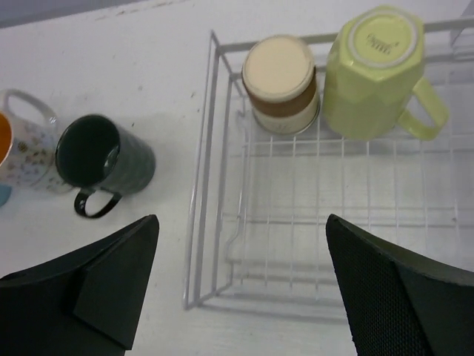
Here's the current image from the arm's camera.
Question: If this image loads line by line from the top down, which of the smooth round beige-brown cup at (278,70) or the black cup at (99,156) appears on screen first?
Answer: The smooth round beige-brown cup

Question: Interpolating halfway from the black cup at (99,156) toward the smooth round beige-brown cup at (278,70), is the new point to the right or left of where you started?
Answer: Right

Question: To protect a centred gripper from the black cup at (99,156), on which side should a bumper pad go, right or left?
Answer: Left

